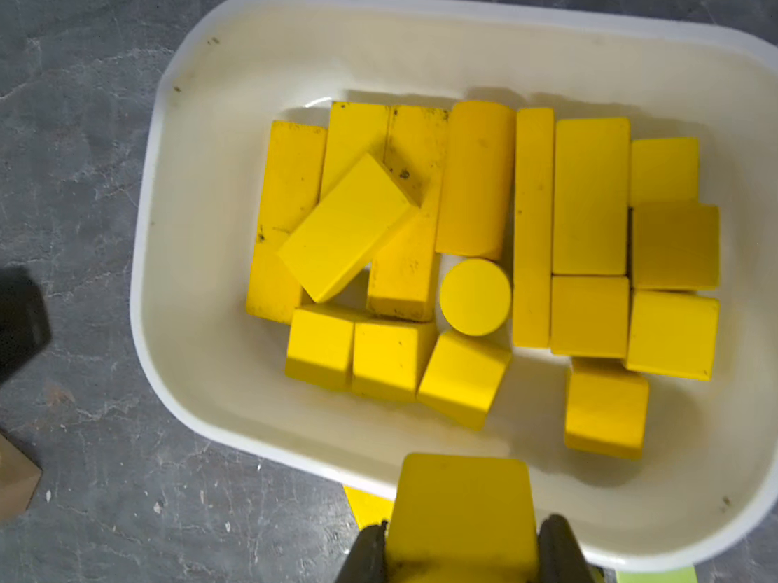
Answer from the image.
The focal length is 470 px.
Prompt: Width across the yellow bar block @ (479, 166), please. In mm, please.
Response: 29 mm

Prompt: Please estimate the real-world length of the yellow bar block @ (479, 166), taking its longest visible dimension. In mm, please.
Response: 62 mm

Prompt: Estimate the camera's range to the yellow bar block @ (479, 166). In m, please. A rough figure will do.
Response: 0.20 m

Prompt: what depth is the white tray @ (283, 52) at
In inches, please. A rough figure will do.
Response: 8 in

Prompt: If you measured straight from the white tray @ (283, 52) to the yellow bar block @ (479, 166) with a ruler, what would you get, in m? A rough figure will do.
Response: 0.10 m

